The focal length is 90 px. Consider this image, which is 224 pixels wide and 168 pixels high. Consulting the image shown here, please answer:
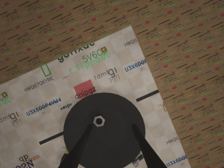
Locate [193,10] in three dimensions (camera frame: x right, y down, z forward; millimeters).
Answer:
(898, -812, 998)

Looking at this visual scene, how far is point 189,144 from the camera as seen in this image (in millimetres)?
1076

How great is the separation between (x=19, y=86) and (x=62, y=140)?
0.739 feet

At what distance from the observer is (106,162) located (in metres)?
0.29

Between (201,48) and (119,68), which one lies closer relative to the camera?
(119,68)

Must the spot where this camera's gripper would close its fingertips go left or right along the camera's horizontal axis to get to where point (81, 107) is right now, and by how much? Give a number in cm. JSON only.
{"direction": "left", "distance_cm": 9.5}

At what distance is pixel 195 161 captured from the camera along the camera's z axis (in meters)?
1.09

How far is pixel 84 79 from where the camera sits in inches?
11.44

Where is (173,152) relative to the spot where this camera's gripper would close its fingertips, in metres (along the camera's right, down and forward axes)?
(0.207, 0.157, 0.149)

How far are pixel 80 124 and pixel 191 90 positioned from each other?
4.175 ft

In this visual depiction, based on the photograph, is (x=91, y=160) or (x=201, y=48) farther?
(x=201, y=48)

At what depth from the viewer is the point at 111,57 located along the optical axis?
0.29m

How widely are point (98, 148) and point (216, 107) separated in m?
1.47

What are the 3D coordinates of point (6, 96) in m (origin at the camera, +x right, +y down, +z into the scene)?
(-0.340, 0.041, 0.292)

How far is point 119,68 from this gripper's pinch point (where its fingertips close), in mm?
184

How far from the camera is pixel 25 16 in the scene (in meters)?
0.99

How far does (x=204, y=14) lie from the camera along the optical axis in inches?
39.43

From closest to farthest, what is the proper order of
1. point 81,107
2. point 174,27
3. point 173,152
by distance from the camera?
point 81,107, point 173,152, point 174,27

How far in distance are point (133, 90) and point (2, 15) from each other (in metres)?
1.64

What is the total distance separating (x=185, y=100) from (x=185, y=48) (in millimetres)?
592

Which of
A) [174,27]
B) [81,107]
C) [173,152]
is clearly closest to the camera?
[81,107]

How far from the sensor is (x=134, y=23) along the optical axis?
1001 millimetres

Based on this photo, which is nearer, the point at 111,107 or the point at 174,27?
the point at 111,107

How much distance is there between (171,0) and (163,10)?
13.7 cm

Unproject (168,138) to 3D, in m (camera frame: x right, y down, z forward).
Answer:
(0.191, 0.182, 0.302)

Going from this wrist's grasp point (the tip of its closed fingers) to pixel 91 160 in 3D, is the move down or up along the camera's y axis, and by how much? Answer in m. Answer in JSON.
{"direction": "down", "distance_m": 0.172}

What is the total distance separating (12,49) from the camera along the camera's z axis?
1007 millimetres
